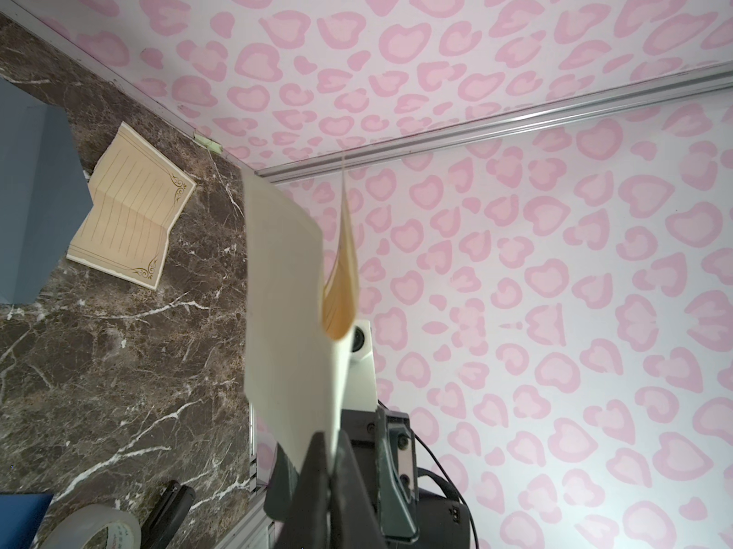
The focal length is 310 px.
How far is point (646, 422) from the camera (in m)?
0.519
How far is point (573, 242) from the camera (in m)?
0.568
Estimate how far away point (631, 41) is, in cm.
44.5
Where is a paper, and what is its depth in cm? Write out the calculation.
Position in the image: (140, 189)
Endpoints: (108, 272), (155, 148)
Size in the image = sqrt((155 - 108)^2 + (272 - 148)^2) = 133 px
True size ≈ 18.1 cm
Distance from the camera = focal length * true size / size in the image = 310 * 18.1 / 133 = 42.2 cm
